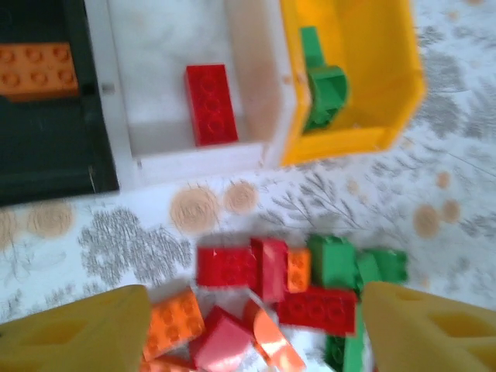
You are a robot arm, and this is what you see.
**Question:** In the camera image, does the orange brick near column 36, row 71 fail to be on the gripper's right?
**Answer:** Yes

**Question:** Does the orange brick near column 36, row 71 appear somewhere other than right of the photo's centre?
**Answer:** Yes

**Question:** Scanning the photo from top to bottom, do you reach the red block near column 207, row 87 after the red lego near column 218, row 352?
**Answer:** No

